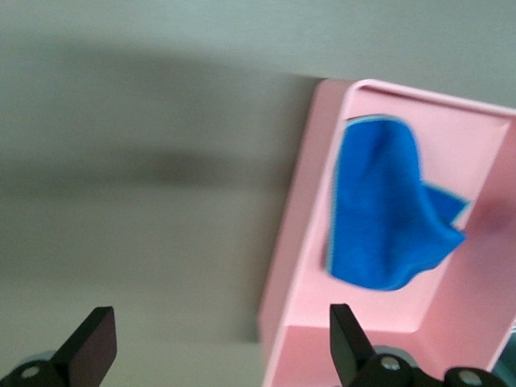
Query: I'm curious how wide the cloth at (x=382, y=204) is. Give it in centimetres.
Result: 15.1 cm
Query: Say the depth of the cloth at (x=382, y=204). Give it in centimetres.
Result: 38.8 cm
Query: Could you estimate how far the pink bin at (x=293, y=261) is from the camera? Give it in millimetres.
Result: 335 mm
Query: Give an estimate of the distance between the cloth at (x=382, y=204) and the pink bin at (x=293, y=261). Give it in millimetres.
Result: 125 mm
